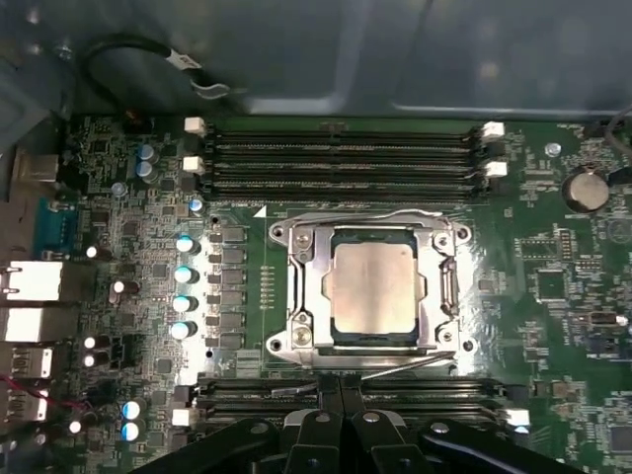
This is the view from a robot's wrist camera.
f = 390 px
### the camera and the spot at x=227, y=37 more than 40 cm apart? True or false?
False.

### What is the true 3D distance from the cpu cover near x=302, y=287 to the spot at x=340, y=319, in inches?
~0.9 in.

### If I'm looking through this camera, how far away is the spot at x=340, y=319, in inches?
~7.3 in.

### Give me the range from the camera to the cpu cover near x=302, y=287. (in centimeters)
~19.0 cm.

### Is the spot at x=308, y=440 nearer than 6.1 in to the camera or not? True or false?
True.

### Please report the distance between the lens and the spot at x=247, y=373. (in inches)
~7.4 in.

